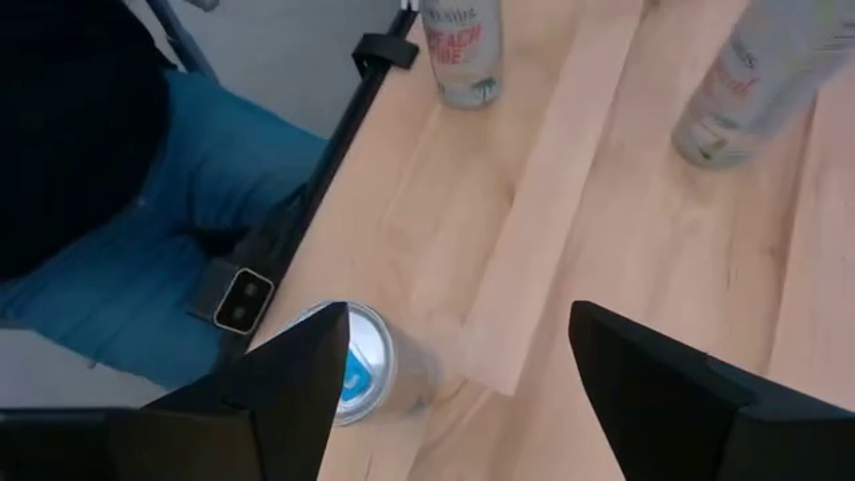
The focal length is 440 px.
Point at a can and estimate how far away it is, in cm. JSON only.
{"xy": [784, 51], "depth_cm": 21.5}
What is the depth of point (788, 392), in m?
0.063
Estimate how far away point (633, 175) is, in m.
0.324
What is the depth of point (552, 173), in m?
0.336
